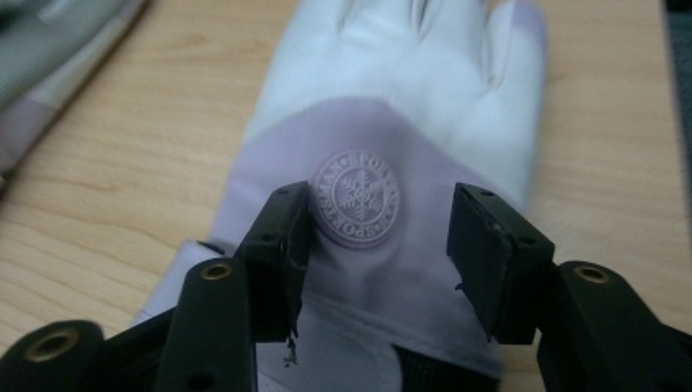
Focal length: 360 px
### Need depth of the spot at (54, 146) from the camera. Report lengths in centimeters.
17.5

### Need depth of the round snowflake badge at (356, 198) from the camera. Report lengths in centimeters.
9.4

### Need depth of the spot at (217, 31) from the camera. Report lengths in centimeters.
19.7

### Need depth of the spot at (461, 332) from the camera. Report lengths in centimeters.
9.0

